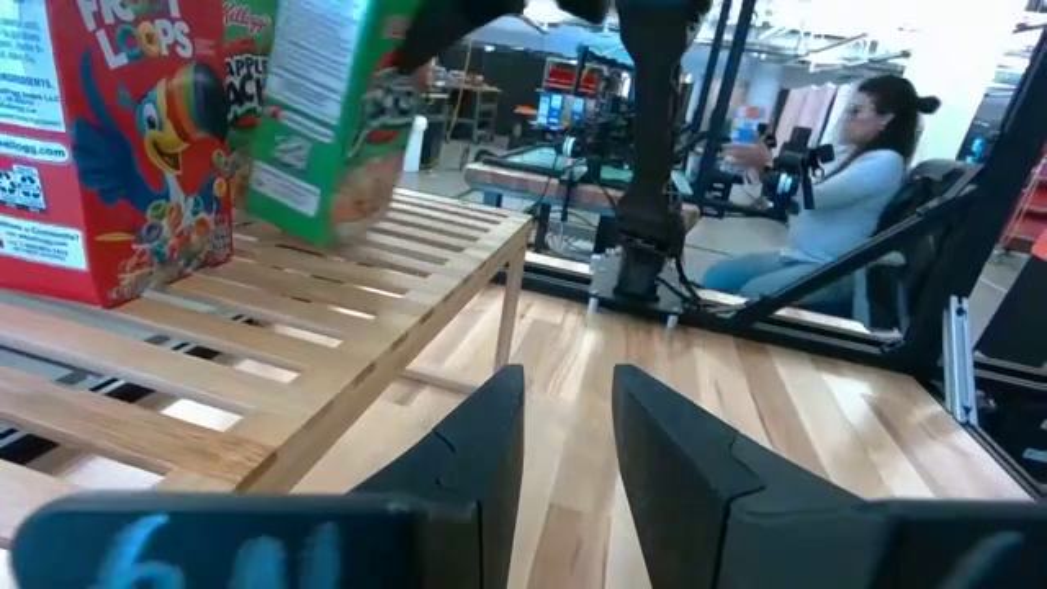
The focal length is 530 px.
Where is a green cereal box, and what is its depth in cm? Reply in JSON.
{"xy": [339, 92], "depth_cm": 24.8}
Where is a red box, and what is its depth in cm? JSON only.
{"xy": [115, 202], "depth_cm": 17.7}
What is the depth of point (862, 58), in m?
4.001
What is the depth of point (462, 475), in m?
0.061
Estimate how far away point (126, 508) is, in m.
0.034
